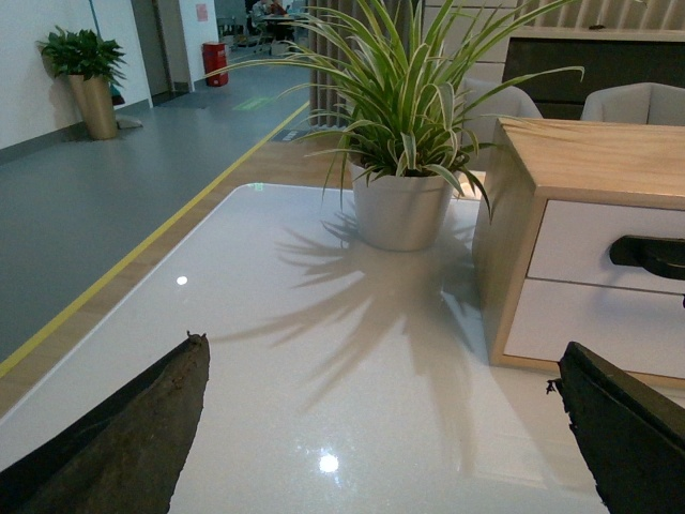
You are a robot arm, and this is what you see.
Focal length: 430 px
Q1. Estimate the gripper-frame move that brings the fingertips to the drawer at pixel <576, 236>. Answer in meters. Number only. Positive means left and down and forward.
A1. -0.194, 0.094, 0.251

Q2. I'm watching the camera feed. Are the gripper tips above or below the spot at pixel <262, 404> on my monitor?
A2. above

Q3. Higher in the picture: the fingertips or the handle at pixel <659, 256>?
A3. the handle at pixel <659, 256>

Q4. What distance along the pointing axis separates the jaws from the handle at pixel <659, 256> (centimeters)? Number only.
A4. 22.0

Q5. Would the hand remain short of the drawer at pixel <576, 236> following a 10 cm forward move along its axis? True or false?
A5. true

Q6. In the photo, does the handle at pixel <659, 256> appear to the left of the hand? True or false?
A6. false

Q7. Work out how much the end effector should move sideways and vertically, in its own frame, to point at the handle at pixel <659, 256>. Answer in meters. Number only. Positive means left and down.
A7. -0.247, 0.096

